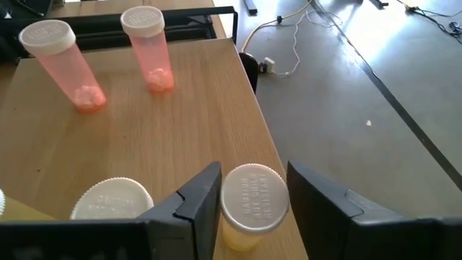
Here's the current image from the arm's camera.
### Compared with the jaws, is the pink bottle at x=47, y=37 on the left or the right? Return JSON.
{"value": "left"}

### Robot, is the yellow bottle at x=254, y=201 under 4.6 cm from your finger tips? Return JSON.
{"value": true}

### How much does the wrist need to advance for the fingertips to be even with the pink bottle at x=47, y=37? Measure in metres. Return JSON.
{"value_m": 0.049}

